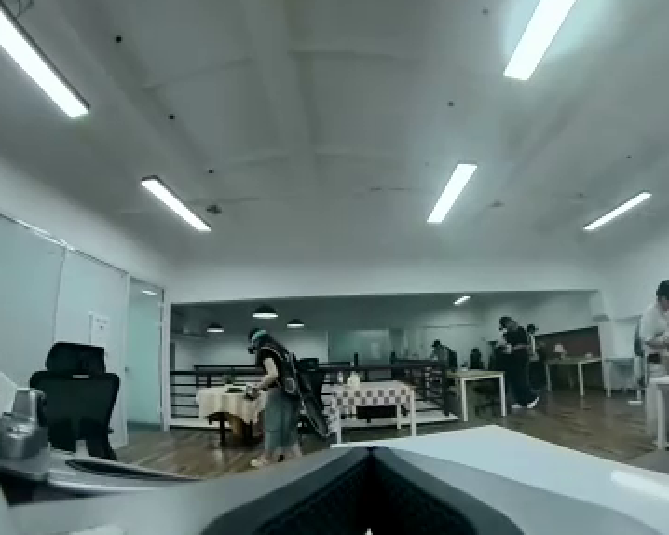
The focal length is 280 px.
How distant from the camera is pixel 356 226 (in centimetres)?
494.1

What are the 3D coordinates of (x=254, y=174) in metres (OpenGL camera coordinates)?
(-1.155, 1.341, -4.031)

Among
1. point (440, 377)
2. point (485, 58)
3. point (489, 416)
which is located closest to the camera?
point (485, 58)

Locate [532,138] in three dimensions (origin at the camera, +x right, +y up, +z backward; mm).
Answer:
(2378, 1692, -2914)

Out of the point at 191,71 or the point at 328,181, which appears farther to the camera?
the point at 328,181

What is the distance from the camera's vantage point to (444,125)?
3.061 meters

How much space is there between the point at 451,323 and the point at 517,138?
11.888 ft

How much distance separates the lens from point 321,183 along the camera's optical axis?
4262 mm

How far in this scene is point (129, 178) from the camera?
11.982 ft

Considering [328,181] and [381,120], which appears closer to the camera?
[381,120]

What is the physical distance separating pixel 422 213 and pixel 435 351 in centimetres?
266.9

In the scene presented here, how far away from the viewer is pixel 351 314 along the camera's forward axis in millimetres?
5544

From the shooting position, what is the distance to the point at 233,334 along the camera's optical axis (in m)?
5.470

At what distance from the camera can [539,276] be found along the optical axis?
4.491 meters

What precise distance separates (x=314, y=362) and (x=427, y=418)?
2097 mm

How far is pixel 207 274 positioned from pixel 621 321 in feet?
25.868

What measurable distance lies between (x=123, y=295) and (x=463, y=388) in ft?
17.267

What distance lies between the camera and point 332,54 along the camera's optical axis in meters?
2.372

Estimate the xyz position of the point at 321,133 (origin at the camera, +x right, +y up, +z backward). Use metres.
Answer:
(-0.181, 1.623, -3.346)

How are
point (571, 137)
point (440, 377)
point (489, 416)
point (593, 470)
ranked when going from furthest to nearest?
point (440, 377)
point (489, 416)
point (571, 137)
point (593, 470)

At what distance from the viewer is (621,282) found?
382.3cm

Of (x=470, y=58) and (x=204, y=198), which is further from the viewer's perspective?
(x=204, y=198)

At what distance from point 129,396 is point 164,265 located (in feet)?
7.104
